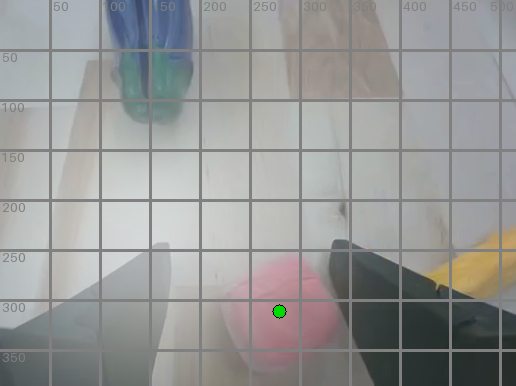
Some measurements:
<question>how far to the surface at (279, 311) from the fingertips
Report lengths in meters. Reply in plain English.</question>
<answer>Close to 0.03 metres.</answer>
